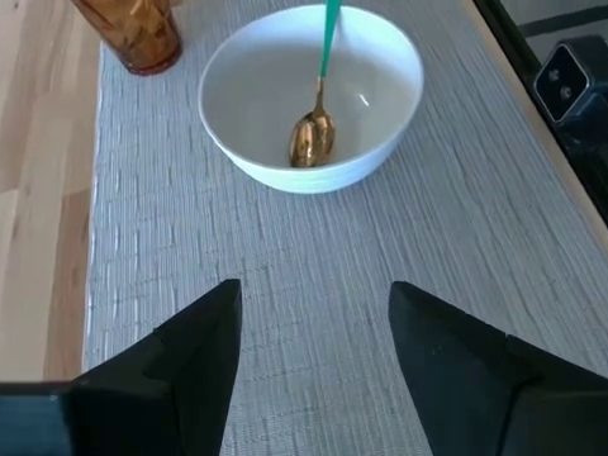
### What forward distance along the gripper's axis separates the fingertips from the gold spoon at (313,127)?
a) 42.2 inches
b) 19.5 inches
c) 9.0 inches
c

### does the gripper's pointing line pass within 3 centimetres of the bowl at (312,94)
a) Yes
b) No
b

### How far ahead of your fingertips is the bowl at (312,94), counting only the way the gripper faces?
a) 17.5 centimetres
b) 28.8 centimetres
b

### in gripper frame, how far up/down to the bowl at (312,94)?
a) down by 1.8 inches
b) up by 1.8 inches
b

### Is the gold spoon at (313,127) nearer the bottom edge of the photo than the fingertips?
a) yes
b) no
b

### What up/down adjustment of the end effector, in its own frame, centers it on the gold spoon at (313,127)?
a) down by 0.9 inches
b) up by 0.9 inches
b

